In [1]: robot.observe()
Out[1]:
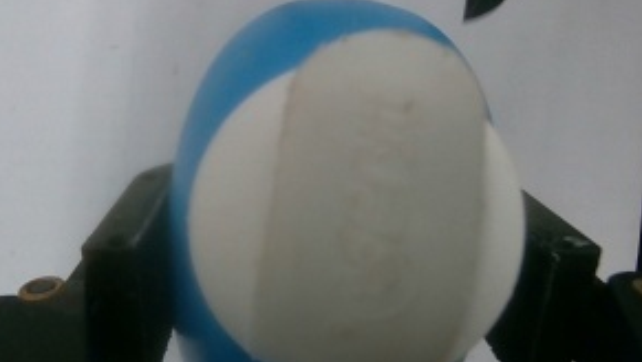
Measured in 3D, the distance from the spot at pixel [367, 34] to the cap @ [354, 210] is 2.3 cm.
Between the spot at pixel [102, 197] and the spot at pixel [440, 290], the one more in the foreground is the spot at pixel [440, 290].
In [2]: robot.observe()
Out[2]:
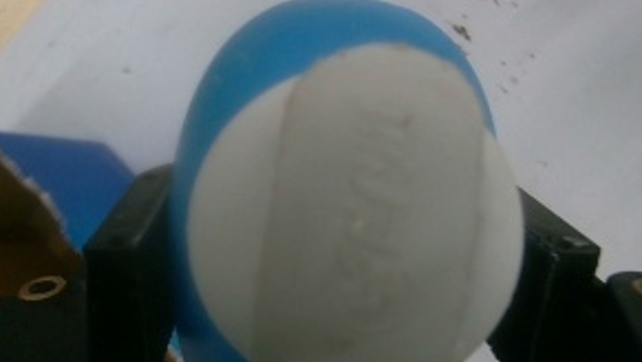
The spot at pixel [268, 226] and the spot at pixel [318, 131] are 1.5 cm apart.
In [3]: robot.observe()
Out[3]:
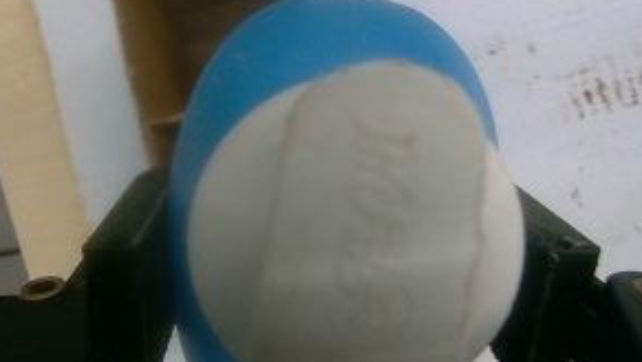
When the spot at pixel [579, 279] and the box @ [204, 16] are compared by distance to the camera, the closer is the spot at pixel [579, 279].
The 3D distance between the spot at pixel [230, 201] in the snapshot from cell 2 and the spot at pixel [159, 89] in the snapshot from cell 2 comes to 34.5 cm.
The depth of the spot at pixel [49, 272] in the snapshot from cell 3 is 43.1 cm.
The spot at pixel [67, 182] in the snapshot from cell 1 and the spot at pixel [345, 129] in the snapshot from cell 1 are 26.0 cm apart.
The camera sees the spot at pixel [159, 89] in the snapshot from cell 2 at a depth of 38.0 cm.
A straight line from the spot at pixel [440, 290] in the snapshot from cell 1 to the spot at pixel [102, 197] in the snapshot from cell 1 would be 25.1 cm long.
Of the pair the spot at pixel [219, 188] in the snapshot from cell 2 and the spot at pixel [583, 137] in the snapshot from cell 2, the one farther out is the spot at pixel [583, 137] in the snapshot from cell 2.
